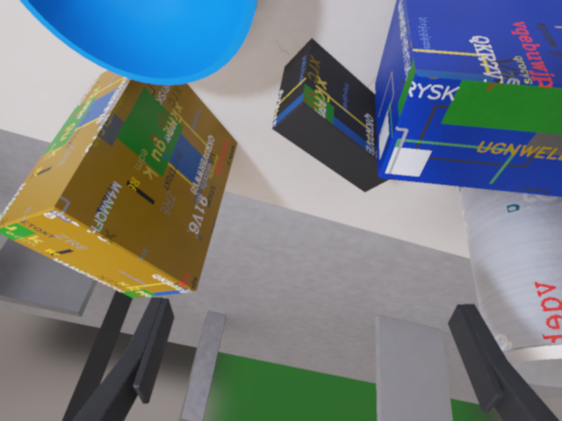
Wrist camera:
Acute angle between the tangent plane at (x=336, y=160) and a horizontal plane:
0 deg
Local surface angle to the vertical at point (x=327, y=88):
0 deg
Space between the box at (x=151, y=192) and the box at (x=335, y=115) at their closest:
0.057 m
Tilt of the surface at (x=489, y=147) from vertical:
90 deg
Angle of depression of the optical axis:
34 deg
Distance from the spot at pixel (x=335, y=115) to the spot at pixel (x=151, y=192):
0.092 m
